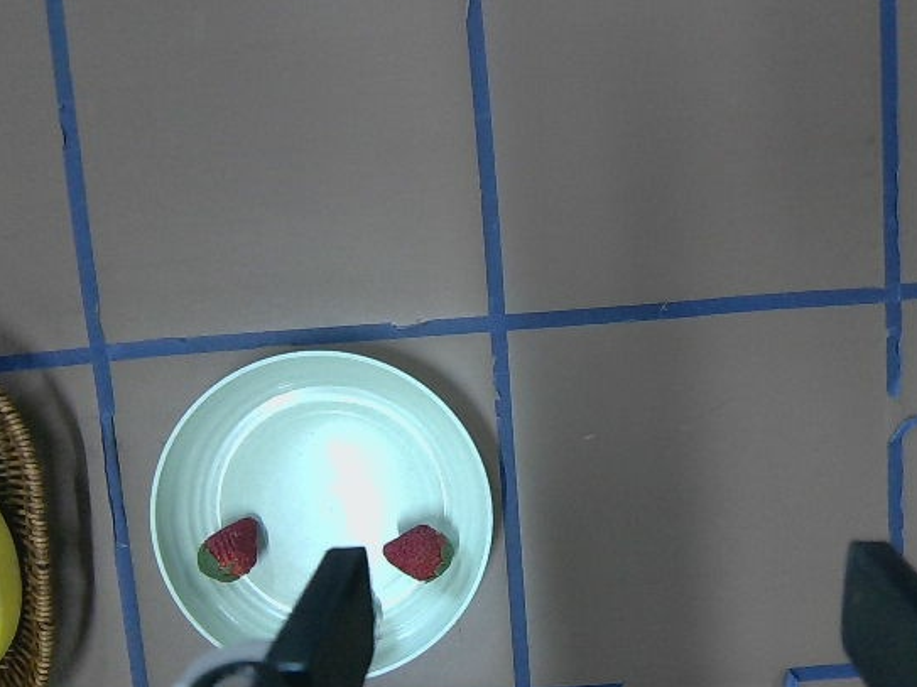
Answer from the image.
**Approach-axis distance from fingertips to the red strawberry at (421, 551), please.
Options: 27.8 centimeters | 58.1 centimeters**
27.8 centimeters

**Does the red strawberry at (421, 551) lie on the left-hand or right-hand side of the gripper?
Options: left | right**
left

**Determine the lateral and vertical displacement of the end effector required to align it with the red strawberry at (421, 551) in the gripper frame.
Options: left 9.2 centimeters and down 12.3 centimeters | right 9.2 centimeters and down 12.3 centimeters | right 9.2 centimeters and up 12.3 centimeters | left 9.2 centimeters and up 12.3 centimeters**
left 9.2 centimeters and down 12.3 centimeters

